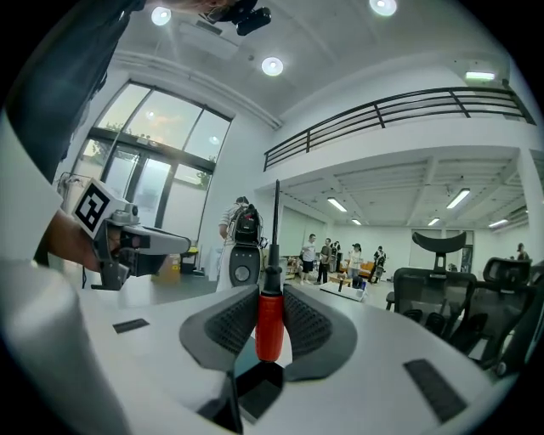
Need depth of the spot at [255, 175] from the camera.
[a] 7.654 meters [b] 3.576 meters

[b] 3.576 meters

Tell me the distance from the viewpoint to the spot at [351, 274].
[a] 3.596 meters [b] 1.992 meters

[a] 3.596 meters

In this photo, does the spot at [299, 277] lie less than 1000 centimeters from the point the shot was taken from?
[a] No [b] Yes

[b] Yes

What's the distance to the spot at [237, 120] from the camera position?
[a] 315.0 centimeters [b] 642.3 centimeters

[a] 315.0 centimeters

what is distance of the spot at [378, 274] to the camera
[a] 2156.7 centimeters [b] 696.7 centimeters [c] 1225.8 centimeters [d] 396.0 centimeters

[d] 396.0 centimeters

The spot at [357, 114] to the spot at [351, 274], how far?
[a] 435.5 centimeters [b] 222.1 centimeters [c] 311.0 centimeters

[a] 435.5 centimeters

